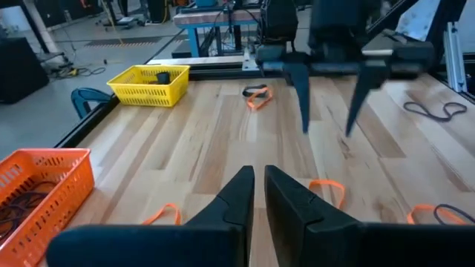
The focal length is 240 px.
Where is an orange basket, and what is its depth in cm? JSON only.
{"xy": [33, 166], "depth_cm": 33.5}
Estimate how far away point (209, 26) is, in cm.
156.5
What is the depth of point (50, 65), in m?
3.502
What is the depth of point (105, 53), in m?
4.006
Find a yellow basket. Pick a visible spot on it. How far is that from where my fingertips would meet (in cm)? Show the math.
Where the fingertips would meet: pixel (261, 177), depth ≈ 11.0 cm
Yellow basket: pixel (137, 93), depth ≈ 50.7 cm
Forward = object depth - fingertip depth = 50.7 - 11.0 = 39.7 cm
Right of the fingertips ≈ -22.4 cm
Down from the fingertips ≈ -10.9 cm
Distance = √(forward² + right² + down²) = √(39.7² + (-22.4)² + (-10.9)²) = 46.9 cm
